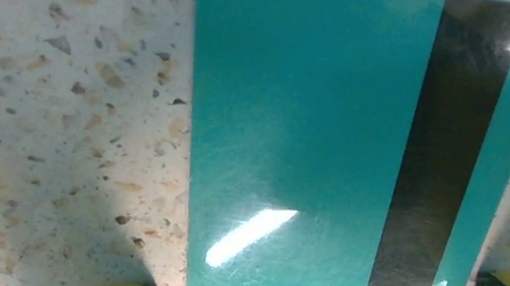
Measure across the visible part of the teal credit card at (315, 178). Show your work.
Real size ~ 5.4 cm
Opposite edges: (190, 161), (497, 204)
Size in the image = sqrt((497 - 190)**2 + (204 - 161)**2) = 310 px
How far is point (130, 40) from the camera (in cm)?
6.7
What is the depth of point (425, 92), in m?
0.071
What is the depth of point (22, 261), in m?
0.086
